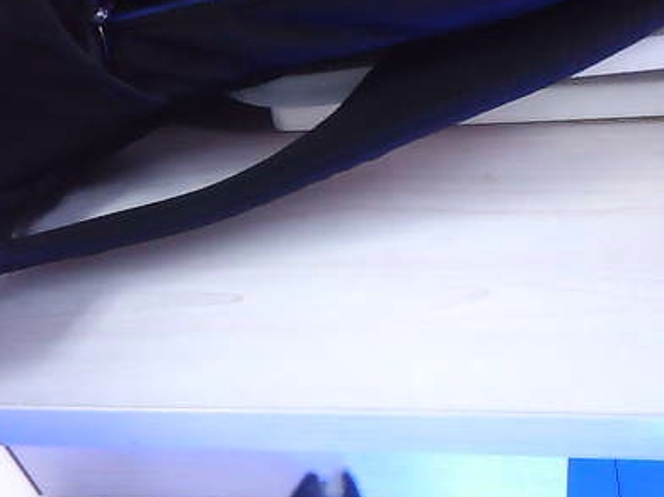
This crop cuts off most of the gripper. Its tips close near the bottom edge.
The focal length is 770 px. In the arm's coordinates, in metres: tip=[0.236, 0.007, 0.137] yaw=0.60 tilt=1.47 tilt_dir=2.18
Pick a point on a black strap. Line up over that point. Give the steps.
Black strap: pixel (157, 208)
Going straight down, the gripper lands: below the image
Error right in the image ≈ -0.098 m
Error up in the image ≈ 0.186 m
Image right, in the arm's axes = (cos(yaw), sin(yaw)) = (cos(0.60), sin(0.60)) = (0.825, 0.565)
Image up, in the arm's axes = (-sin(yaw), cos(yaw)) = (-0.565, 0.825)
Move = error right × image right + error up × image up = -0.098 × (0.825, 0.565) + 0.186 × (-0.565, 0.825) = (-0.186, 0.098) m
Goal = tip + move = (0.236, 0.007) + (-0.186, 0.098) = (0.050, 0.105) m
Length of the move = √((-0.186)² + 0.098²) = 0.210 m
Already lined up (within 0.02 m)? 0.210 ≥ 0.02, so no
